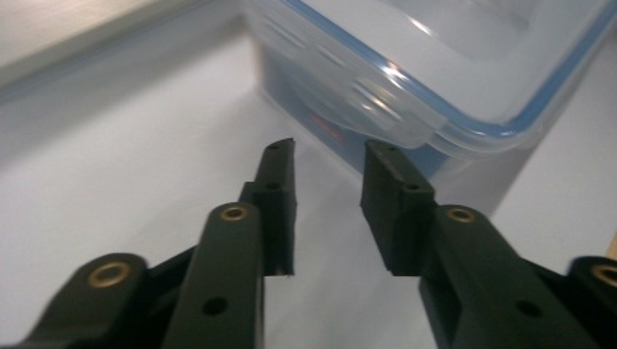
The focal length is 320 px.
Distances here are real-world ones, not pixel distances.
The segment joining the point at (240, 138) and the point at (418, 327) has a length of 5 inches.
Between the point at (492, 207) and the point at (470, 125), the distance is 3 inches.
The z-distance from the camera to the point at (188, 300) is 2 inches.
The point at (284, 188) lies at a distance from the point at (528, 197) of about 6 inches.
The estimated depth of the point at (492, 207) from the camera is 6 inches.
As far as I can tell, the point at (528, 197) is 6 inches from the camera.
